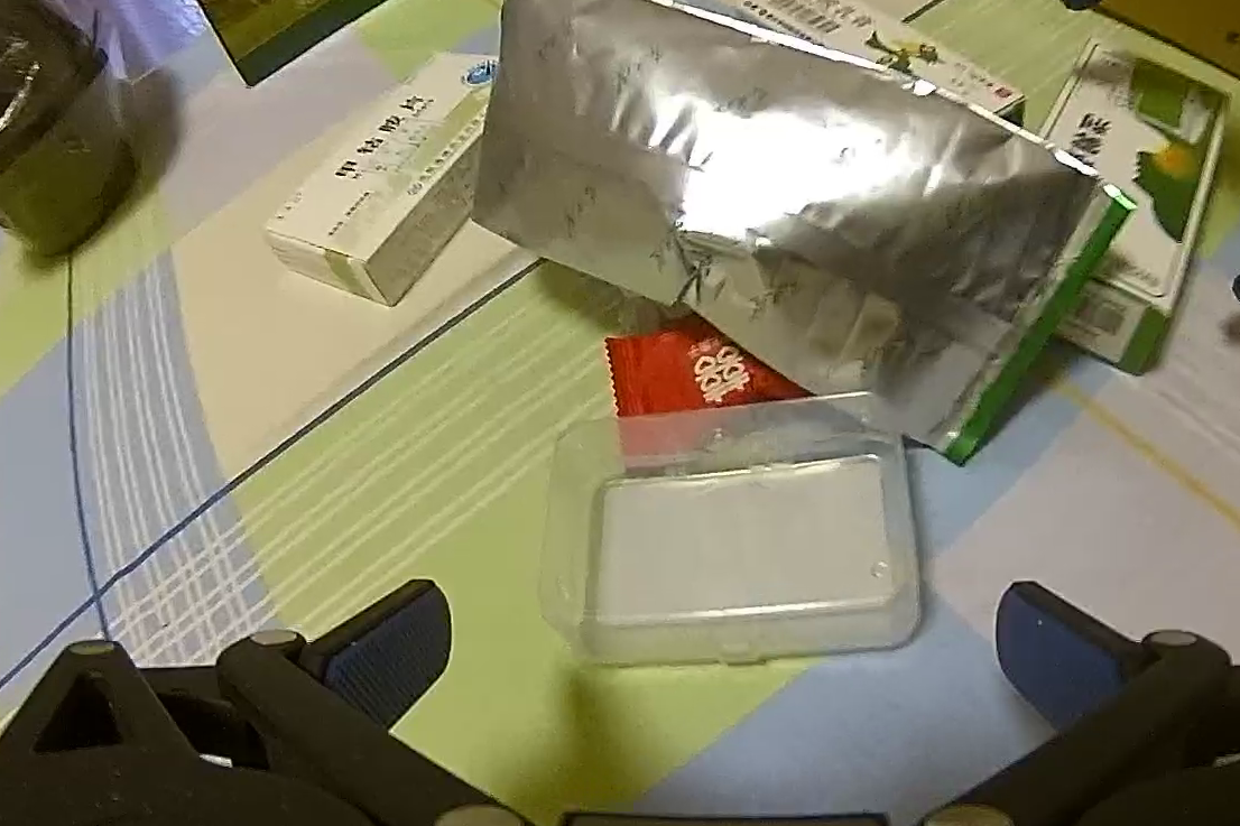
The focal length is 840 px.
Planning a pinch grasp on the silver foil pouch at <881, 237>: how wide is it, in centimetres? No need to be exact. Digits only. 8
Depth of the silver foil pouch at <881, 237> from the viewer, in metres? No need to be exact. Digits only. 0.19
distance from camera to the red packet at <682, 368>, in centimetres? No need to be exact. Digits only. 23
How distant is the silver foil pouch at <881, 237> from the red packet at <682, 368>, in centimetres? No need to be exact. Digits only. 7
